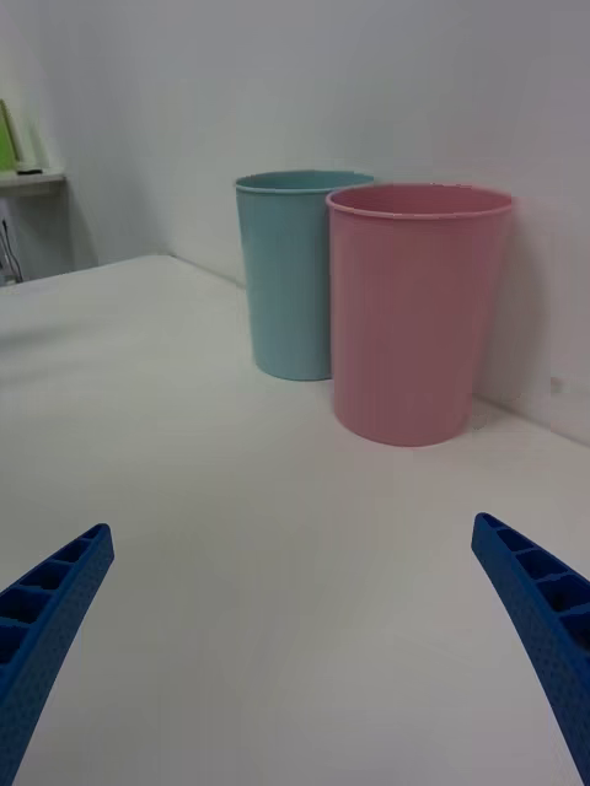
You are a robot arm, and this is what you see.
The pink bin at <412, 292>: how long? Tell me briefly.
Roughly 0.266m.
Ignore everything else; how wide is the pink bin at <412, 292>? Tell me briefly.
Somewhere near 0.144m.
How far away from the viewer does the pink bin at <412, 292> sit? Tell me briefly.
0.398m from the camera.
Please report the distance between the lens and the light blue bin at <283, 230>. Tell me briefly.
The depth is 0.502m.
